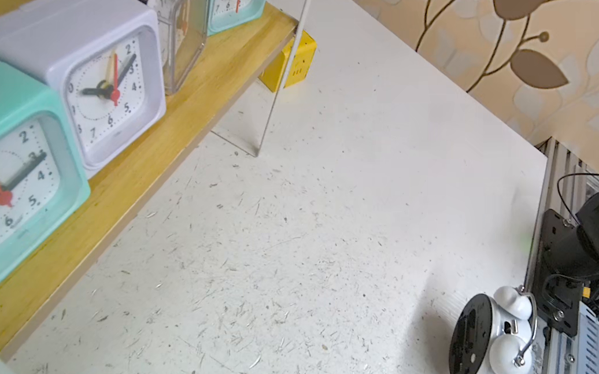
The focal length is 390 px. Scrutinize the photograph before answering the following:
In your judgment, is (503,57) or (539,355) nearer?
(539,355)

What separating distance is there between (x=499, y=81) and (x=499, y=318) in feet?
1.805

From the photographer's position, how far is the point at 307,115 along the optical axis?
1.689 feet

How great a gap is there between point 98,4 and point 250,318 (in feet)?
0.814

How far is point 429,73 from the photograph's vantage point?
67.2 centimetres

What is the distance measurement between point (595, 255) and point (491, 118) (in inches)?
12.68

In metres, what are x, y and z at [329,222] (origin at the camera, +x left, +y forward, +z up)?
(-0.036, 0.430, -0.038)

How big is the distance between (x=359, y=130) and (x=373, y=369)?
0.972 feet

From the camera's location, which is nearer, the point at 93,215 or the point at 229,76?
the point at 93,215

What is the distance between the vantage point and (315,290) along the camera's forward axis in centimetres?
38.1

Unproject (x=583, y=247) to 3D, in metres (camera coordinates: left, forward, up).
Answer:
(-0.350, 0.422, -0.069)

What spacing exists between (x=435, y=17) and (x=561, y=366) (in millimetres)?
605

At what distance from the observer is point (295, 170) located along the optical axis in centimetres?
45.8

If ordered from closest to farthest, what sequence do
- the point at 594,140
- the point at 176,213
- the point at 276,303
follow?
the point at 276,303, the point at 176,213, the point at 594,140

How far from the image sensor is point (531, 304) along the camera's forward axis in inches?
12.87

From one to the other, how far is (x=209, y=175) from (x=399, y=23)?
1.807ft

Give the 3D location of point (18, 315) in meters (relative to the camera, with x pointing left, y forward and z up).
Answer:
(0.104, 0.167, -0.046)

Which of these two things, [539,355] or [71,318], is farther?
[539,355]

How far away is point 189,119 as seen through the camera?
24.1 centimetres

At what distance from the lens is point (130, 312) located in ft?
1.080

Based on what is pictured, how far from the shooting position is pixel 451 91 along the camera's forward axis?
66.4 centimetres

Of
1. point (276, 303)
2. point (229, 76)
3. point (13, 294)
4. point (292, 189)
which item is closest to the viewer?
point (13, 294)

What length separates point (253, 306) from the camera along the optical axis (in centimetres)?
35.7
